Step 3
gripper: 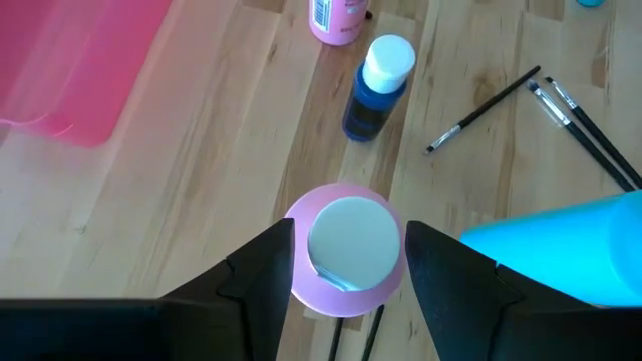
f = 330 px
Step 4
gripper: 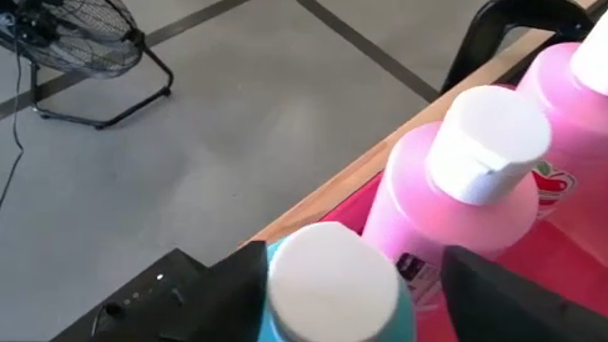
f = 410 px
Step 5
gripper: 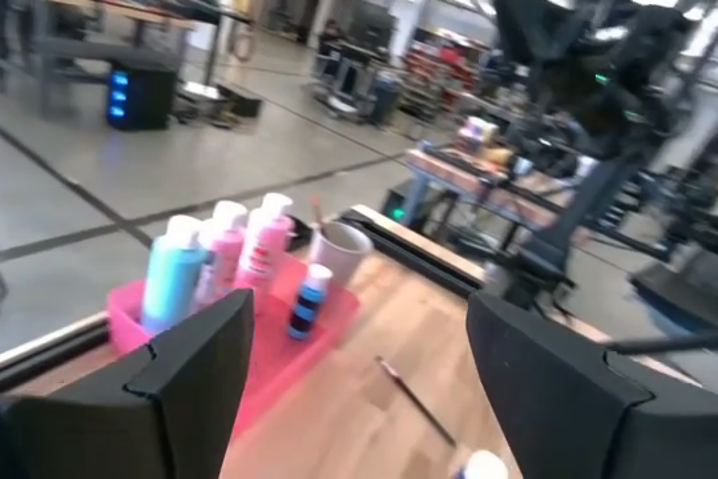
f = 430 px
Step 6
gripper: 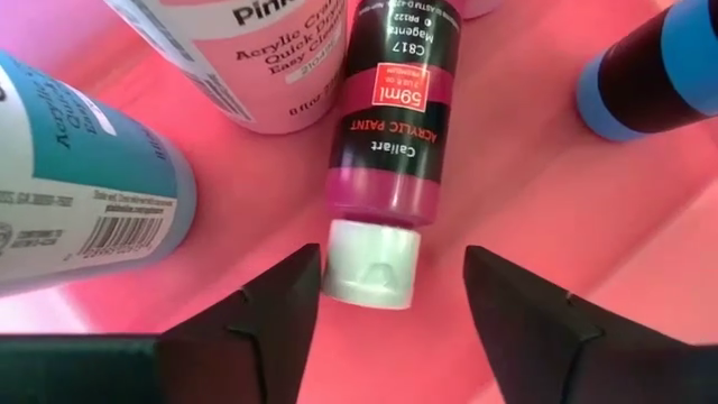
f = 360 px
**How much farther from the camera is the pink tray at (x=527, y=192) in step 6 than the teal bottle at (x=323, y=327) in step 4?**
53 millimetres

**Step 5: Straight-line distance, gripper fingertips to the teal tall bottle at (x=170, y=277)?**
327 millimetres

